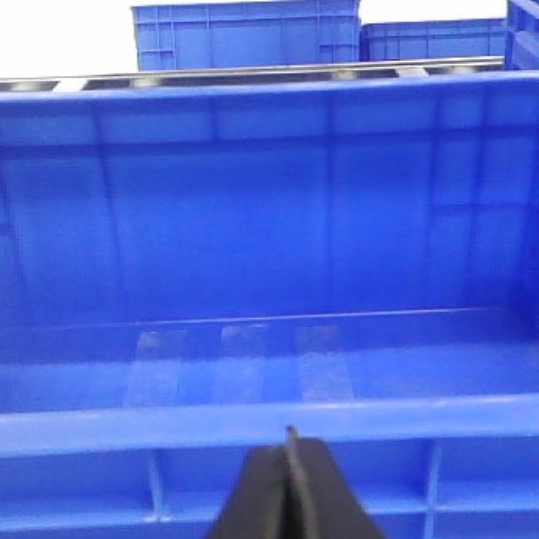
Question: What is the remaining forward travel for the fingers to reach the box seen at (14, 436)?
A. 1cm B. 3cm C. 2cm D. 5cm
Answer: D

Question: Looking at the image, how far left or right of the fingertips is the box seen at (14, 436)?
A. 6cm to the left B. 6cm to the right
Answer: A

